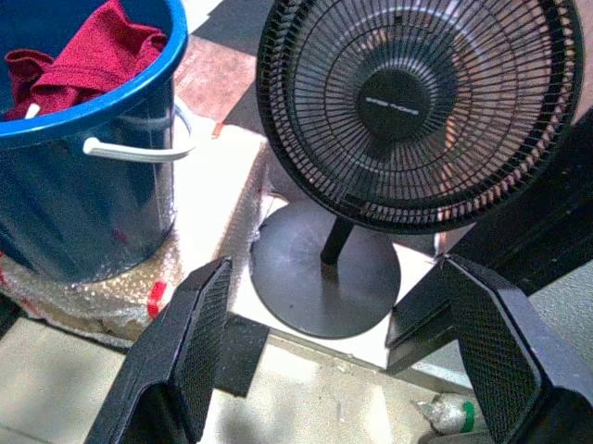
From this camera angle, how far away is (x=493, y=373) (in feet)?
0.27

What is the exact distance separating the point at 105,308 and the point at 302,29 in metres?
0.44

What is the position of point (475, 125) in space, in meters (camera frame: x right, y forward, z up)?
(0.193, 0.403, 0.102)

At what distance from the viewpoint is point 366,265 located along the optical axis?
33.04 inches

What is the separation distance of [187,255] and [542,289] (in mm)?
444

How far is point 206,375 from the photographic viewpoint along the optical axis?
8.7 centimetres

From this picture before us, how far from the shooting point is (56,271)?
1.535ft

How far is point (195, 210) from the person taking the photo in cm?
59.8

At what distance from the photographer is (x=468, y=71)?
37.8cm

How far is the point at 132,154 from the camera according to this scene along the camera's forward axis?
309 mm

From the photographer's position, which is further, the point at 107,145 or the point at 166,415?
the point at 107,145

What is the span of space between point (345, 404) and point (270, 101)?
0.59 metres

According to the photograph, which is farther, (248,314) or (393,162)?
(248,314)

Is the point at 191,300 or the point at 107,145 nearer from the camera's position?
the point at 191,300

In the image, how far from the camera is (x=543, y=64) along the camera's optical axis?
1.145ft

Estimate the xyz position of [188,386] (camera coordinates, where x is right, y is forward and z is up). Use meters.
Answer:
(-0.021, 0.074, -0.033)

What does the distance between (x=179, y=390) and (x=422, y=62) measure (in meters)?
0.40

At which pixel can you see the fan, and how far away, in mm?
(417, 111), 409 mm
